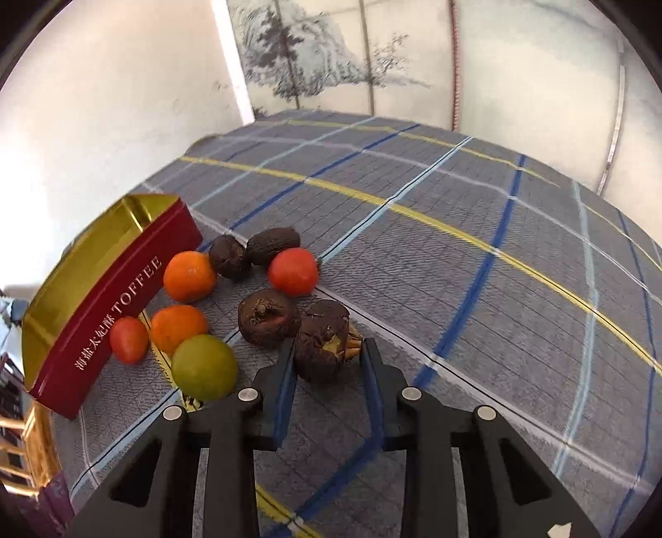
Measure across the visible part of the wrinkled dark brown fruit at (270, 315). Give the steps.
Real span ≈ 3.3 cm
Edge pixels: (242, 334), (292, 302)
Apparent span = √((292 − 242)² + (334 − 302)²) = 59 px
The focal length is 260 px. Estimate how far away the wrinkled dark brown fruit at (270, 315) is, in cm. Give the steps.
Distance from the camera = focal length × real span / apparent span = 260 × 3.3 / 59 = 14.5 cm
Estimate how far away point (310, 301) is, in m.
0.161
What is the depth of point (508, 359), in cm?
11.4
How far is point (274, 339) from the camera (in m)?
0.132
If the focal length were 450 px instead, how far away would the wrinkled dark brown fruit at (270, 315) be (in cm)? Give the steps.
Distance from the camera = focal length × real span / apparent span = 450 × 3.3 / 59 = 25.2 cm
